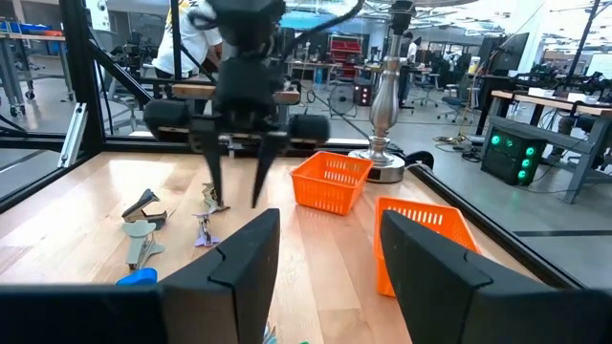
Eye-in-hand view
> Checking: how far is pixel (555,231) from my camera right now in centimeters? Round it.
About 220 centimeters
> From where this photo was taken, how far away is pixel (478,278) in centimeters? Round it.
About 6 centimeters
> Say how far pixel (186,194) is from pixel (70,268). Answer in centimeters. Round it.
About 21 centimeters
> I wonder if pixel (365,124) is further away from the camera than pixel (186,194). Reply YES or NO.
YES
